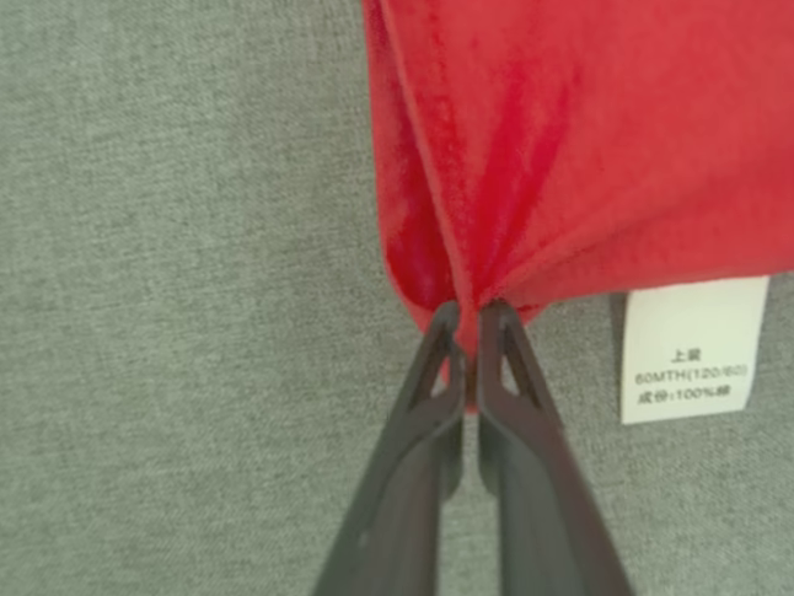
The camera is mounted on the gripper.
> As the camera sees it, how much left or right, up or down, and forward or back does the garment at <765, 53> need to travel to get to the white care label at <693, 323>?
left by 1.4 centimeters, down by 5.3 centimeters, forward by 0.2 centimeters
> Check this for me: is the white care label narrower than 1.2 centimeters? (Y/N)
N
